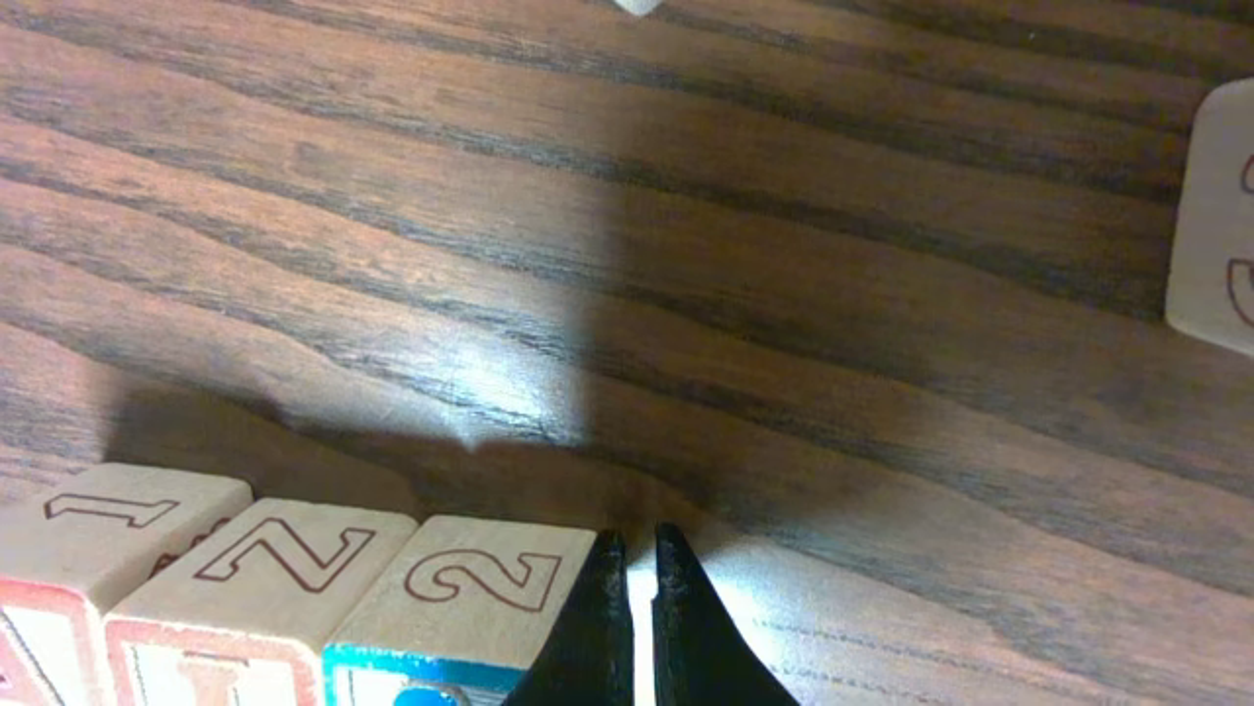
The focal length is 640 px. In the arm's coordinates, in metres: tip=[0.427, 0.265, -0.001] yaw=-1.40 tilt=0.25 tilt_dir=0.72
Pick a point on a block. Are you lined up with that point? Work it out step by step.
Block: pixel (110, 526)
Going straight down, the gripper lands at: (625, 562)
Gap right in the picture ≈ -0.071 m
Gap up in the picture ≈ 0.009 m
Picture right, in the arm's axes = (cos(yaw), sin(yaw)) = (cos(-1.40), sin(-1.40)) = (0.170, -0.985)
Picture up, in the arm's axes = (-sin(yaw), cos(yaw)) = (0.985, 0.170)
Move = gap right * picture right + gap up * picture up = -0.071 * (0.170, -0.985) + 0.009 * (0.985, 0.170) = (-0.003, 0.071) m
New position = tip + move = (0.427, 0.265) + (-0.003, 0.071) = (0.424, 0.336) m
Distance to move = sqrt((-0.003)^2 + 0.071^2) = 0.071 m
Lined up (within 0.02 m)? 0.071 >= 0.02, so no
